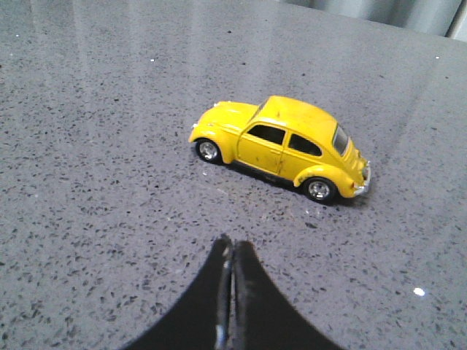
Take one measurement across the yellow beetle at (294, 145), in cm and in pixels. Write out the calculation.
Real size ≈ 10.5 cm
Edges: (204, 113), (370, 173)
Size in the image = √((370 - 204)² + (173 - 113)²) = 177 px
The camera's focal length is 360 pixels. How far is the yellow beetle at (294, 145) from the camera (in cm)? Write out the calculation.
Depth = focal length × real size / size in the image = 360 × 10.5 / 177 = 21.4 cm
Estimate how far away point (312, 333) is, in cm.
6.6
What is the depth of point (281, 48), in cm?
40.3
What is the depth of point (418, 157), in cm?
26.1
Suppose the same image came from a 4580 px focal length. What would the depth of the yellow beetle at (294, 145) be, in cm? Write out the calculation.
Depth = focal length × real size / size in the image = 4580 × 10.5 / 177 = 271.7 cm
